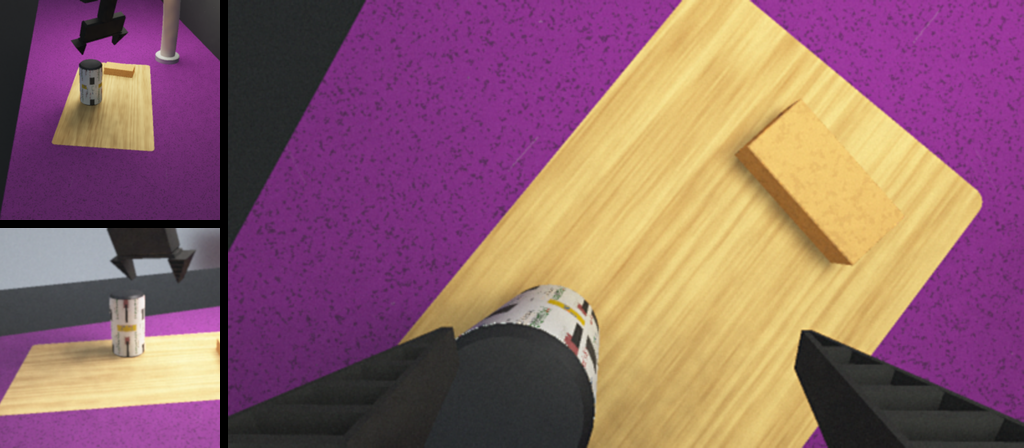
How far back from the lens is the can at <525, 376>? Answer in inches.
Answer: approx. 5.7 inches
distance camera point <499, 218>
Answer in inches.
Answer: approx. 10.5 inches
Camera distance of point <377, 4>? Answer in inches.
Answer: approx. 10.5 inches
